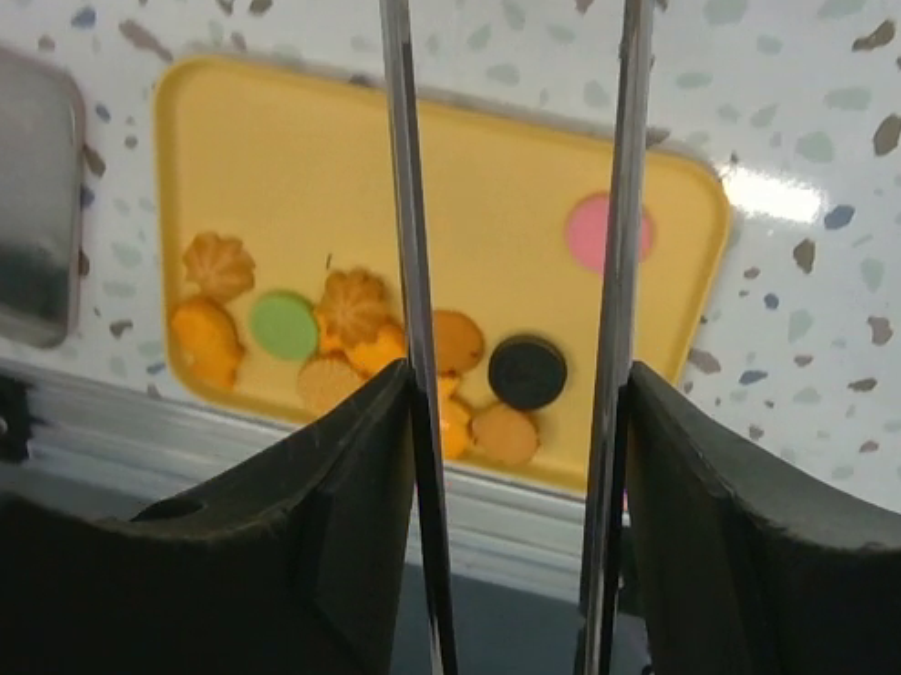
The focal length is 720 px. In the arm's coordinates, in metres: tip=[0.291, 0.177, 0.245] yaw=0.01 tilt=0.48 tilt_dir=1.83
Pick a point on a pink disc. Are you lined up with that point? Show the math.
Pink disc: pixel (590, 214)
Spot straight below the gripper: (582, 140)
Gap right in the picture ≈ 0.006 m
Gap up in the picture ≈ -0.038 m
Picture right, in the arm's axes = (cos(yaw), sin(yaw)) = (cos(0.01), sin(0.01)) = (1.000, 0.010)
Picture up, in the arm's axes = (-sin(yaw), cos(yaw)) = (-0.010, 1.000)
Move = gap right · picture right + gap up · picture up = 0.006 · (1.000, 0.010) + (-0.038) · (-0.010, 1.000) = (0.006, -0.038) m
Target = tip + move = (0.291, 0.177) + (0.006, -0.038) = (0.297, 0.139) m
Distance to move = √(0.006² + (-0.038)²) = 0.038 m
Lined up (within 0.02 m)? 0.038 ≥ 0.02, so no
